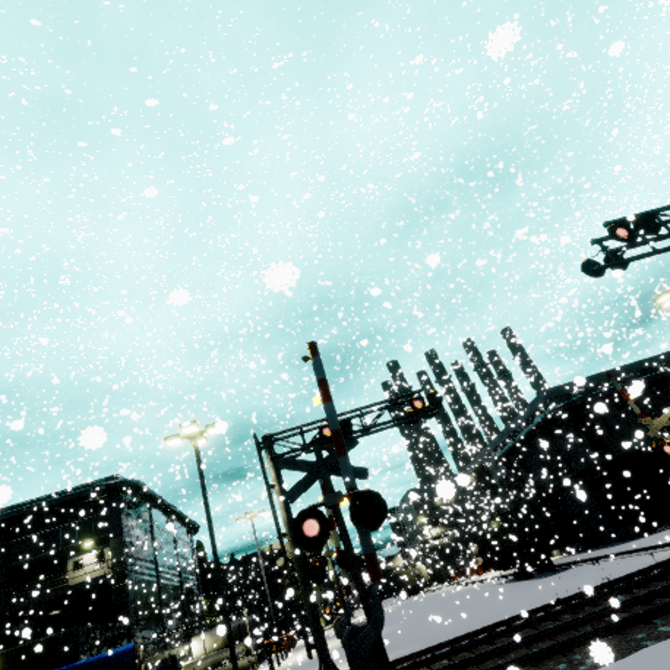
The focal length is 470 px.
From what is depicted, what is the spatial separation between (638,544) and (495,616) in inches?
473

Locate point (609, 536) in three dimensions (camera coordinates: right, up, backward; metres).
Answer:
(19.79, -14.66, -36.89)

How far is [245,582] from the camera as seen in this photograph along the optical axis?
231 feet

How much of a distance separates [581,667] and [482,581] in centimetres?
4584

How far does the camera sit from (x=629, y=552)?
2701 cm

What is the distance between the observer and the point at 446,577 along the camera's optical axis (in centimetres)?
8002

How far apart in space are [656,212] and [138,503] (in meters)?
40.2

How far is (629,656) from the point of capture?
377 inches

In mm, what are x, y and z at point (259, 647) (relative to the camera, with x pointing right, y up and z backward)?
(-6985, -27708, -42606)

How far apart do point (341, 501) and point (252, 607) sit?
70.3 metres

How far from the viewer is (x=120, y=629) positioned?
29537 mm

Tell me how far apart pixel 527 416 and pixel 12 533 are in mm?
40492

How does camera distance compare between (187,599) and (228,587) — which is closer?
(187,599)

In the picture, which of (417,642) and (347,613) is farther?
(417,642)

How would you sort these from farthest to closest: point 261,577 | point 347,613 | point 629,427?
point 261,577 > point 629,427 > point 347,613

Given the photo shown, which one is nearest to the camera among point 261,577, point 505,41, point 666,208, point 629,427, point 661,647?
point 505,41

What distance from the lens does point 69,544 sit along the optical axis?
33.0m

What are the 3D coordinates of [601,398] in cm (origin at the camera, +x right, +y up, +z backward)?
(1914, -457, -3607)

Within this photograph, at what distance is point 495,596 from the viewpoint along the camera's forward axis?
3089 centimetres

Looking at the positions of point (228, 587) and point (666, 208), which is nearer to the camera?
point (666, 208)

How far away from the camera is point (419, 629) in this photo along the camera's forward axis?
26703mm

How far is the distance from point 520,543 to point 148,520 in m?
29.9

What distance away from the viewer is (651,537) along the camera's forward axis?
30.0 metres
